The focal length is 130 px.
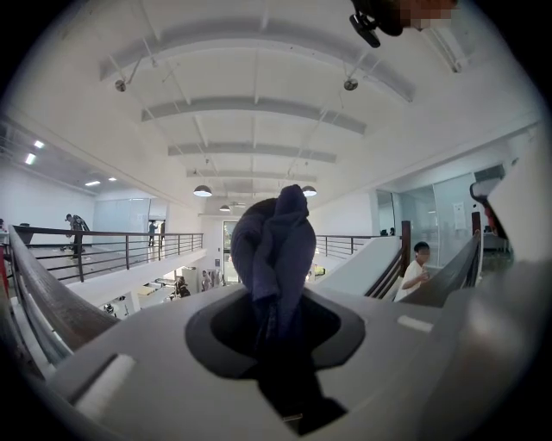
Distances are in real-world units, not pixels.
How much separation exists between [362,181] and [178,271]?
7.50m

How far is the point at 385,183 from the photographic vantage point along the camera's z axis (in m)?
1.81

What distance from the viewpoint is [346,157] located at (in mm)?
2698

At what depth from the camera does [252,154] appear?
9.008 ft

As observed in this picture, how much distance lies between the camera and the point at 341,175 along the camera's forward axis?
2961 millimetres

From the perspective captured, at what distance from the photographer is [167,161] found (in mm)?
2523

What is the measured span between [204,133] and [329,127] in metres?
2.48

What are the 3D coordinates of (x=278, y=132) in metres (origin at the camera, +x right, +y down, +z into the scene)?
(0.073, -1.791, 2.303)

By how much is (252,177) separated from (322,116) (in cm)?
273.4

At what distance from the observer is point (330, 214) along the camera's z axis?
12.054 feet

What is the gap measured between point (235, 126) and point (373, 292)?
3463 mm

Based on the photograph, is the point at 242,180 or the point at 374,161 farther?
the point at 242,180

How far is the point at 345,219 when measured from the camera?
9.990ft

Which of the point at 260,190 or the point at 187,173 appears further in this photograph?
the point at 260,190

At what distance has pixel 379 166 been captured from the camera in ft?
5.99

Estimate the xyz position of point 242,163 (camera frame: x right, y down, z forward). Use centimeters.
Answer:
(-85.8, -159.2, 331.1)
